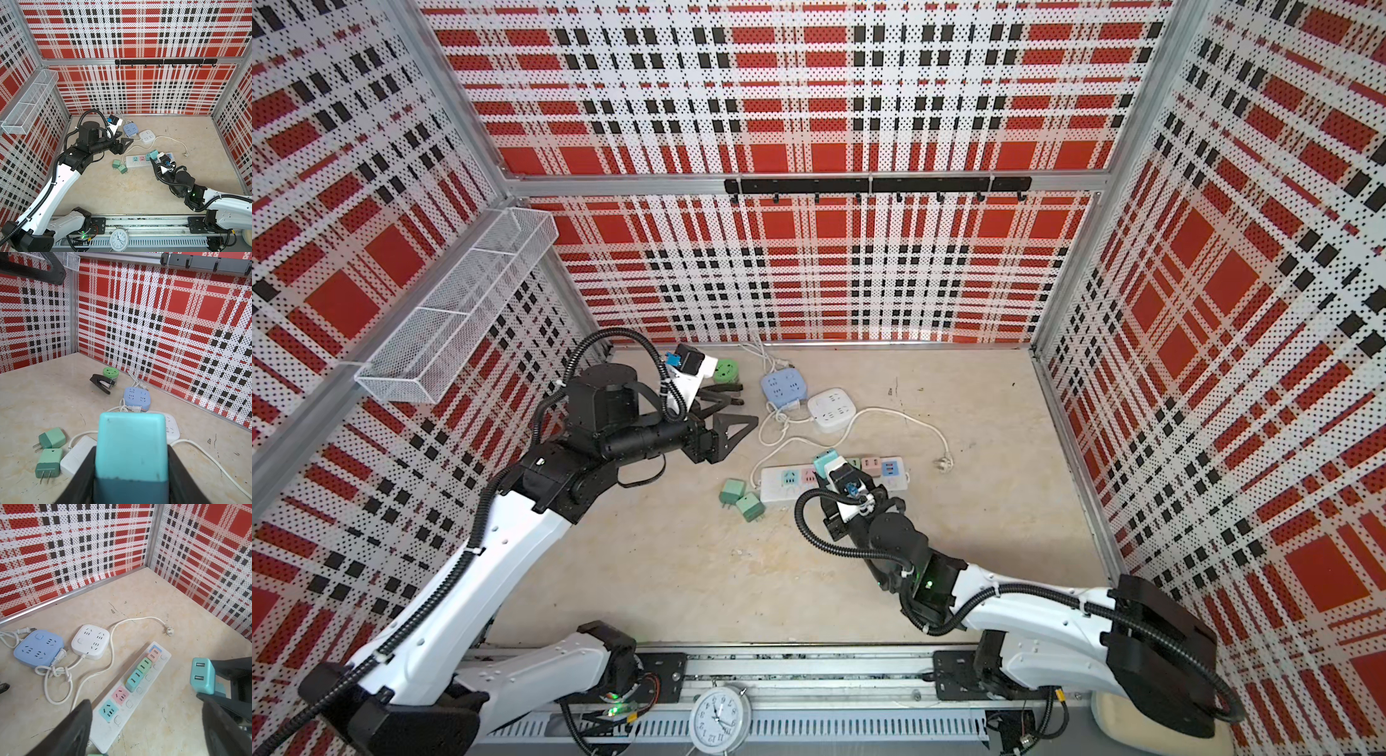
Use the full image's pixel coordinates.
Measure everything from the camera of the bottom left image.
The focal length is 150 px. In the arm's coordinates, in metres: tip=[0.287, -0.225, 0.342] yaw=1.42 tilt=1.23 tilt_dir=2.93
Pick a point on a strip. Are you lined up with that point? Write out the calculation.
Strip: at (107, 730)
Spot straight below the gripper: (118, 754)
Gap right in the image ≈ -0.031 m
Gap up in the image ≈ 0.037 m
Image right, in the arm's axes = (cos(yaw), sin(yaw)) = (cos(1.42), sin(1.42)) = (0.150, 0.989)
Image up, in the arm's axes = (-sin(yaw), cos(yaw)) = (-0.989, 0.150)
Move = gap right * image right + gap up * image up = -0.031 * (0.150, 0.989) + 0.037 * (-0.989, 0.150) = (-0.041, -0.025) m
Goal = tip + move = (0.287, -0.225) + (-0.041, -0.025) = (0.246, -0.250) m
Length of the move = sqrt((-0.041)^2 + (-0.025)^2) = 0.048 m
Lined up (within 0.02 m)? 0.048 >= 0.02, so no
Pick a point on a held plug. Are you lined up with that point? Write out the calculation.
Held plug: at (202, 675)
Spot straight below the gripper: (118, 754)
Gap right in the image ≈ 0.093 m
Gap up in the image ≈ 0.062 m
Image right, in the arm's axes = (cos(yaw), sin(yaw)) = (cos(1.42), sin(1.42)) = (0.150, 0.989)
Image up, in the arm's axes = (-sin(yaw), cos(yaw)) = (-0.989, 0.150)
Move = gap right * image right + gap up * image up = 0.093 * (0.150, 0.989) + 0.062 * (-0.989, 0.150) = (-0.047, 0.101) m
Goal = tip + move = (0.287, -0.225) + (-0.047, 0.101) = (0.240, -0.124) m
Length of the move = sqrt((-0.047)^2 + 0.101^2) = 0.111 m
Lined up (within 0.02 m)? 0.111 >= 0.02, so no
